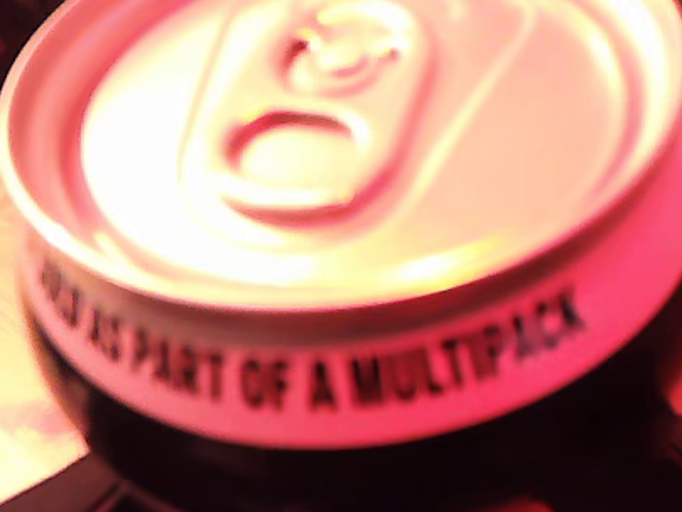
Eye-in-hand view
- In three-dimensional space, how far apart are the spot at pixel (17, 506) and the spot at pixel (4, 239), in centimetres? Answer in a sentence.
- The direct distance between the spot at pixel (17, 506) and the spot at pixel (4, 239) works out to 46.2 centimetres.
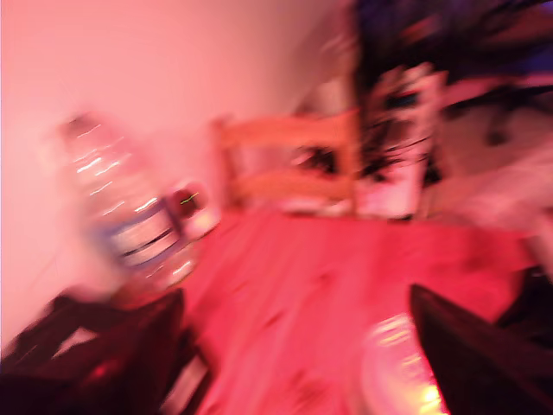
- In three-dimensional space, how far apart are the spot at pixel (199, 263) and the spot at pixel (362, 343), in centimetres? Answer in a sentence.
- The direct distance between the spot at pixel (199, 263) and the spot at pixel (362, 343) works out to 36.3 centimetres.
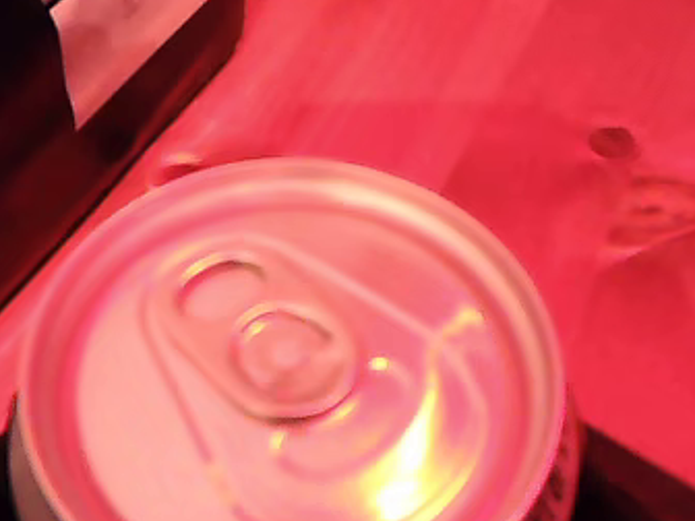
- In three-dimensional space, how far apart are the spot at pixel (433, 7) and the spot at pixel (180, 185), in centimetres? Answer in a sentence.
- The direct distance between the spot at pixel (433, 7) and the spot at pixel (180, 185) works out to 23.4 centimetres.
